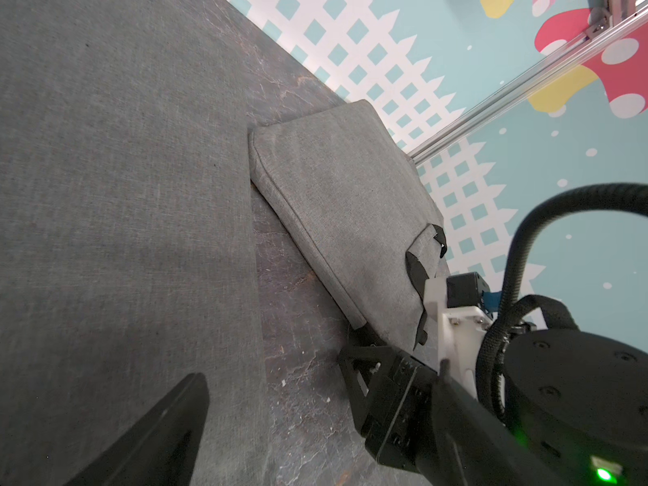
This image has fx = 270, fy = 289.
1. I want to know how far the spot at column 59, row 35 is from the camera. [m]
0.158
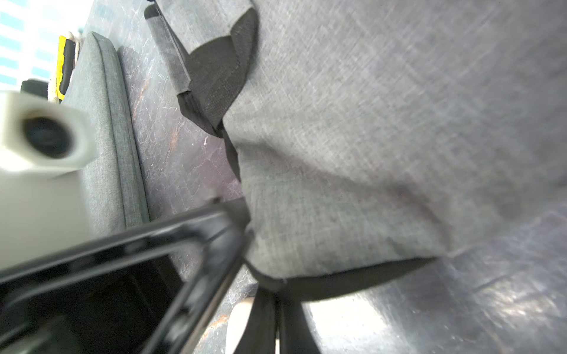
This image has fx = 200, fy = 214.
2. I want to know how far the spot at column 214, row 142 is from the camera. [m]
0.179
